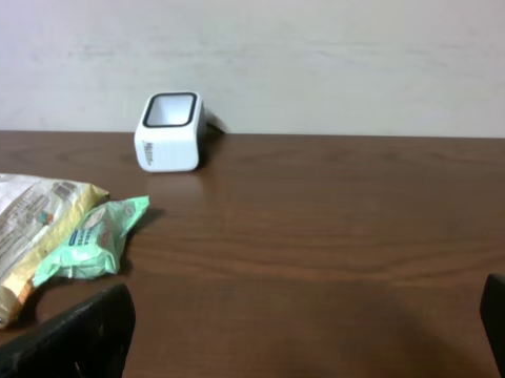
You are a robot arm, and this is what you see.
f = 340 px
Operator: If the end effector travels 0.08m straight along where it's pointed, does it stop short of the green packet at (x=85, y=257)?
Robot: yes
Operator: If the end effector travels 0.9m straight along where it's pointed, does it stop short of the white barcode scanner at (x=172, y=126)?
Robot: no
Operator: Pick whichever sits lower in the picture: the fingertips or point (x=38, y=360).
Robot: Point (x=38, y=360) is lower in the picture.
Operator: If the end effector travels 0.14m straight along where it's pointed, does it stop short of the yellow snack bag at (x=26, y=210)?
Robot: yes
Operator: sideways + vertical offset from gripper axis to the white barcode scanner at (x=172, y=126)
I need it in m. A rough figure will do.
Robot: You'd move 0.18m to the left and 0.05m down.
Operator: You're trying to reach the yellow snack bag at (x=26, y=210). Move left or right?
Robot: Left, judging by the image.
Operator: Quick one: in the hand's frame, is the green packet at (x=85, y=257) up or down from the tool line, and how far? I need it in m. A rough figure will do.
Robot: The TCP, moving up or down in the gripper's own frame to center on the green packet at (x=85, y=257), needs to go 0.11m down.
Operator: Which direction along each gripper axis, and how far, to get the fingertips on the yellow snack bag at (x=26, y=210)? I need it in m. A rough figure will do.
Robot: Move the gripper 0.27m to the left, 0.09m down and 0.22m forward.
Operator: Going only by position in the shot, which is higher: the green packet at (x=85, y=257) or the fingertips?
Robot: In the shot, the green packet at (x=85, y=257) appears higher than the fingertips.
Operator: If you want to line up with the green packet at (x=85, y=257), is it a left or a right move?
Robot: Left for the green packet at (x=85, y=257).
